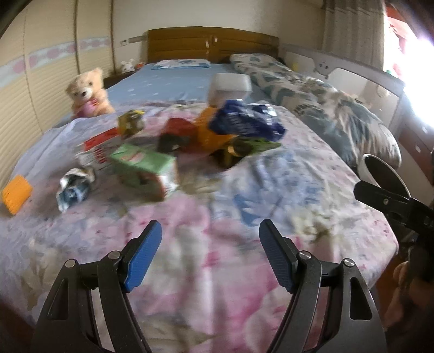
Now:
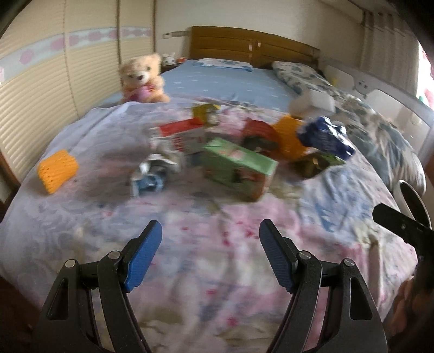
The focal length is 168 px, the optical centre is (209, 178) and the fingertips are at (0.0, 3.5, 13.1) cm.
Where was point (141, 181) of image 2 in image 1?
[65, 194]
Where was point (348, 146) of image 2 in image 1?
[274, 125]
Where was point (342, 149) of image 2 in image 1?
[266, 130]
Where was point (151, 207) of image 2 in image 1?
[77, 215]
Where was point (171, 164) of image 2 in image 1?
[84, 176]
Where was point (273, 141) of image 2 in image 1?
[185, 136]
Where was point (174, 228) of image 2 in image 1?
[91, 232]
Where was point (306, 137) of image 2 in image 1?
[215, 125]
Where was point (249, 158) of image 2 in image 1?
[146, 159]
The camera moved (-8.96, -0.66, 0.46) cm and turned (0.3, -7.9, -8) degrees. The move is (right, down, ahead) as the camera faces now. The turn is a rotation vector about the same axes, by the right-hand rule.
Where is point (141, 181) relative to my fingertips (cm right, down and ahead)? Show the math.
In image 1: (65, 194)
Lens distortion: too large to triangulate
Depth by eye ≈ 17.7 cm
Right of the camera ≈ -7.6 cm
Down from the camera ≈ 0.3 cm
From the fingertips = (right, down, depth) − fingertips = (-7.6, 0.3, 17.7) − (0.0, 3.5, 13.1) = (-7.6, -3.2, 4.6) cm
Between the fingers? no
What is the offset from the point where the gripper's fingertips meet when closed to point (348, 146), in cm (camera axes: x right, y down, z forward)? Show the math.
In image 1: (274, 125)
Lens distortion: too large to triangulate
Depth by eye ≈ 18.9 cm
Right of the camera ≈ 21.5 cm
Down from the camera ≈ -5.0 cm
From the fingertips = (right, down, depth) − fingertips = (21.5, -5.0, 18.9) − (0.0, 3.5, 13.1) = (21.5, -8.5, 5.8) cm
Between the fingers? no
